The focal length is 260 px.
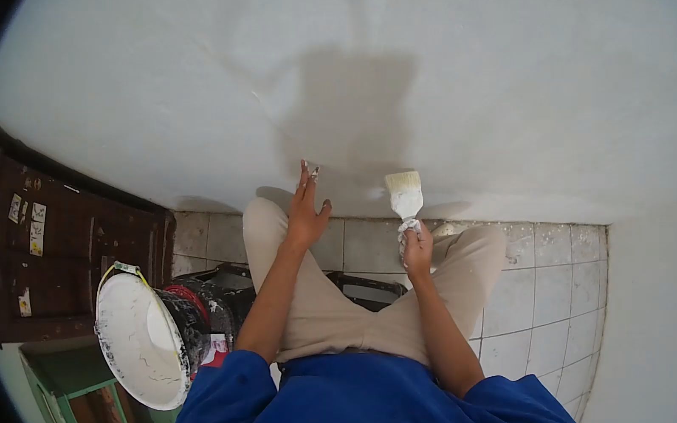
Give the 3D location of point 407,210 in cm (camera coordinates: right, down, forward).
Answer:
(13.3, -0.3, 49.0)

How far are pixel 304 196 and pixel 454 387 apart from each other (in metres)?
0.45

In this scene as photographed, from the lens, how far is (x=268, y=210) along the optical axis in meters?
0.55

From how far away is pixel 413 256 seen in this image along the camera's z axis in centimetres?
44.6

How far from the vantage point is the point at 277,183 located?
663 mm

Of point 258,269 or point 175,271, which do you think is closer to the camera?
point 258,269

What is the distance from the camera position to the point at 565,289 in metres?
0.95

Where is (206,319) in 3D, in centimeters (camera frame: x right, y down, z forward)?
(-33.2, 26.4, 54.5)

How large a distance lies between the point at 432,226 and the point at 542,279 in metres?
0.67

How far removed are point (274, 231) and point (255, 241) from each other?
47 millimetres

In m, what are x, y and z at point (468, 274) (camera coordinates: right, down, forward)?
(0.274, 0.137, 0.496)

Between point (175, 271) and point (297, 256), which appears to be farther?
point (175, 271)

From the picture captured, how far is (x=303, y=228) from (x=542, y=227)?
1227mm

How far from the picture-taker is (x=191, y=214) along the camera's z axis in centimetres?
108.8

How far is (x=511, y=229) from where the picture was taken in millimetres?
1030

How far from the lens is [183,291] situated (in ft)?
1.87

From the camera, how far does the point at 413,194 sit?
48.4cm

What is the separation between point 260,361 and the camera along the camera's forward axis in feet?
1.10

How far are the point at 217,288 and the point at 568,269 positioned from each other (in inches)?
63.40

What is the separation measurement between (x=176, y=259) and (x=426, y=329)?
3.711 feet
